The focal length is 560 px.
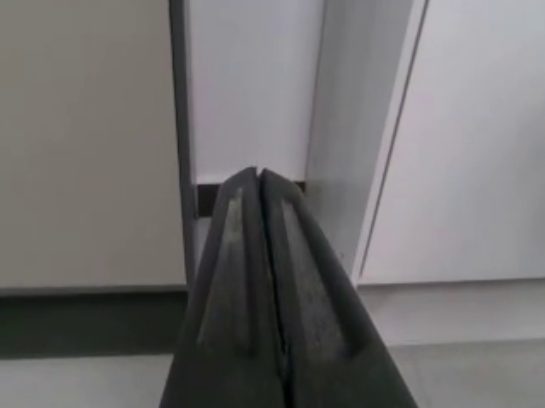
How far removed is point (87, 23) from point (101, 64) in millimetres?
37

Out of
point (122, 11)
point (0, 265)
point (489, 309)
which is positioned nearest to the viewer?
point (122, 11)

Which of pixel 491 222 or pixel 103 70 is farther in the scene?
pixel 491 222

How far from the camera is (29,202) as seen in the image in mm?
544

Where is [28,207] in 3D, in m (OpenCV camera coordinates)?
(-0.250, 0.003, 0.547)

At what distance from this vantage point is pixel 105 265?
2.020 ft

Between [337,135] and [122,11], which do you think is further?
[337,135]

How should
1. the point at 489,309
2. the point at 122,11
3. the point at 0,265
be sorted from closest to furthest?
1. the point at 122,11
2. the point at 0,265
3. the point at 489,309

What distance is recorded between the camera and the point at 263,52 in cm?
77.8

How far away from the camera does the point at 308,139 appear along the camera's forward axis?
88.6cm

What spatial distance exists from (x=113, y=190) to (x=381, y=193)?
0.278 m

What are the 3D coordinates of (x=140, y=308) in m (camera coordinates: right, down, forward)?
(-0.186, 0.147, 0.769)

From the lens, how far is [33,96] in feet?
1.540

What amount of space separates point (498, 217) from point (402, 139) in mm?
172

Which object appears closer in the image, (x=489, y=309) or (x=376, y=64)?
(x=376, y=64)

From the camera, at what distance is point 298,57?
2.597 feet

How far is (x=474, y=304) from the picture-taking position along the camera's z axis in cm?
81.8

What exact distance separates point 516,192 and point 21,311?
0.643 meters

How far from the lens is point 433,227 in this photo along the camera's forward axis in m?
0.645

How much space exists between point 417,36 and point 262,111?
38.1 cm

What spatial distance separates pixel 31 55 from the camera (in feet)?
1.461

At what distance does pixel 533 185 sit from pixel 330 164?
0.795 feet

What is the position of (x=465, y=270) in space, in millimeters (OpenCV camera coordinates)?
(232, 81, 702)
